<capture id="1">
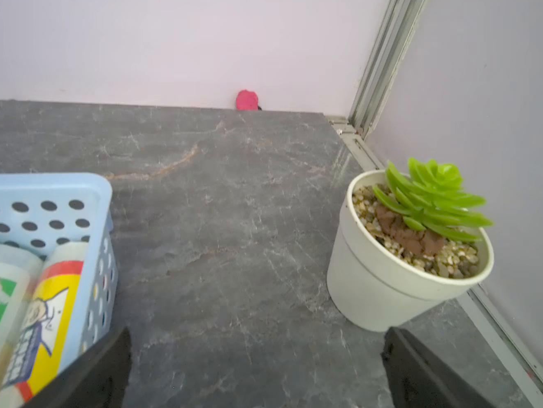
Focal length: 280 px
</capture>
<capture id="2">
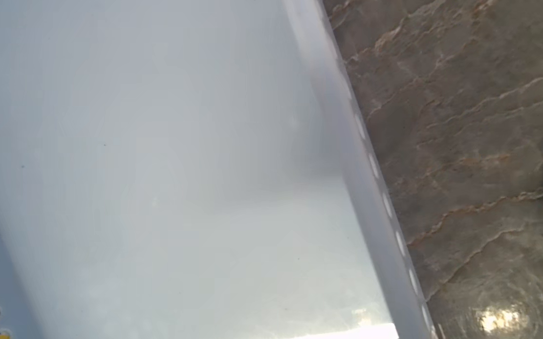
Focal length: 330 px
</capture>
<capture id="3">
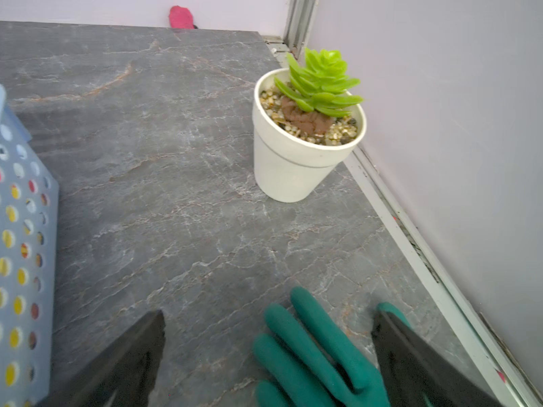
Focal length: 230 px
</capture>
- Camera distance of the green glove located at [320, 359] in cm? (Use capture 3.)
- 14.8 centimeters.
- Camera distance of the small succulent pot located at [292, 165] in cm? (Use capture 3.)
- 17.9 centimeters.
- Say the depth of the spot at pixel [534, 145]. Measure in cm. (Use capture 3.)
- 21.0 centimeters.
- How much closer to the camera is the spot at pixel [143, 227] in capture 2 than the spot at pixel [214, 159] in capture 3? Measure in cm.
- 5.3 centimeters.
